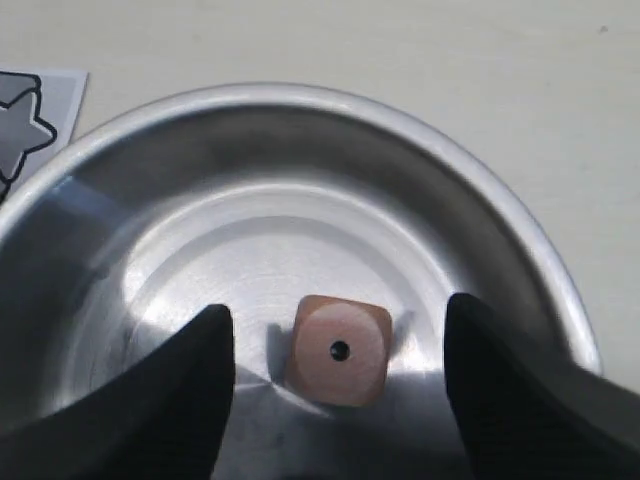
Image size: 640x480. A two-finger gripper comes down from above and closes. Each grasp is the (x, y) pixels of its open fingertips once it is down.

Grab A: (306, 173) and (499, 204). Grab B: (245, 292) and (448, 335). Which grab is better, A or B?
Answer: B

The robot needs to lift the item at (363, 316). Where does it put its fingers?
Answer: [[261, 337], [416, 364]]

